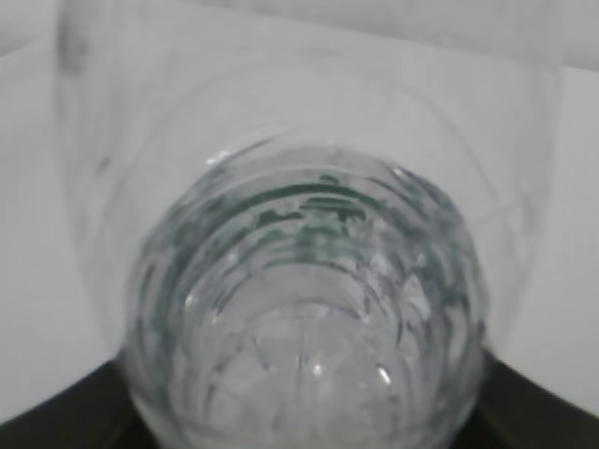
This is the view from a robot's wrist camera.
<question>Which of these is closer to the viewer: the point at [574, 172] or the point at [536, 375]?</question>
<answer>The point at [536, 375].</answer>
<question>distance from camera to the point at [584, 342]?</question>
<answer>About 19.2 cm.</answer>
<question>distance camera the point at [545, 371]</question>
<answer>About 18.3 cm.</answer>
